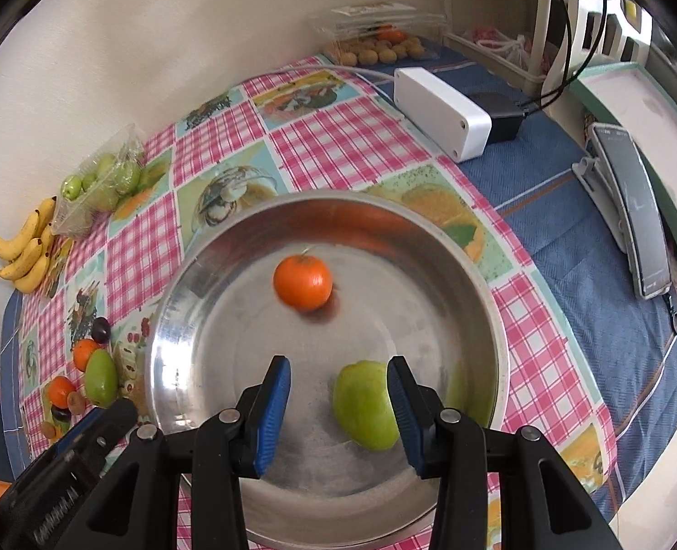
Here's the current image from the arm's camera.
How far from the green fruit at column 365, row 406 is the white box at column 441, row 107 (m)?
About 0.231 metres.

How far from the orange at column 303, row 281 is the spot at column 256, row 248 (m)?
About 0.060 metres.

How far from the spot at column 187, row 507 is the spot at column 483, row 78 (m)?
About 0.568 metres.

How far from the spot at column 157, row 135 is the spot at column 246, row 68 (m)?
About 0.178 metres.

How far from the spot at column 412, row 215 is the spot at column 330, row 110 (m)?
About 0.186 metres.

